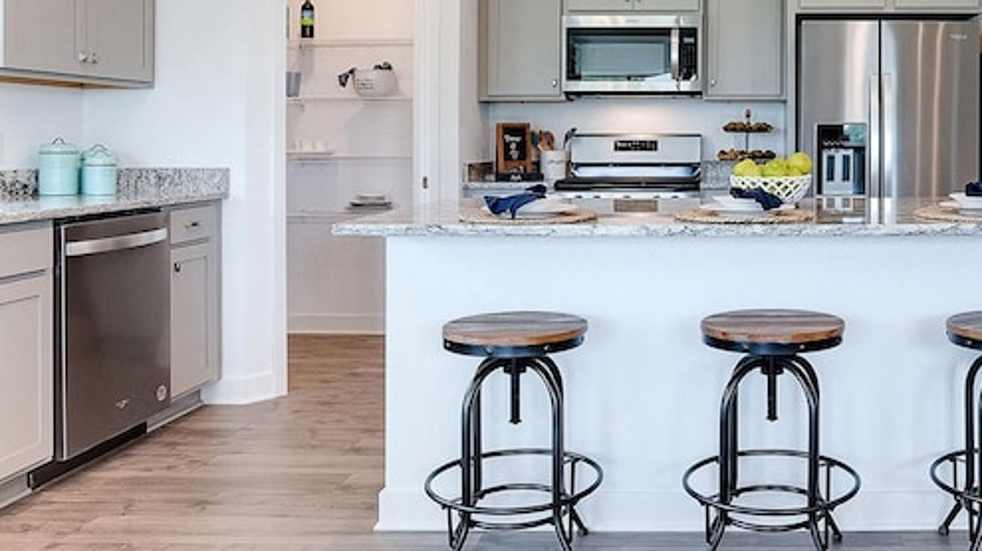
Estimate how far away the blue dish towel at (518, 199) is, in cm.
235.4
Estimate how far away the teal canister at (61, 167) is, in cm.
337.5
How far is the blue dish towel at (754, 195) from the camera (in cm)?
235.2
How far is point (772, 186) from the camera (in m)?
2.496
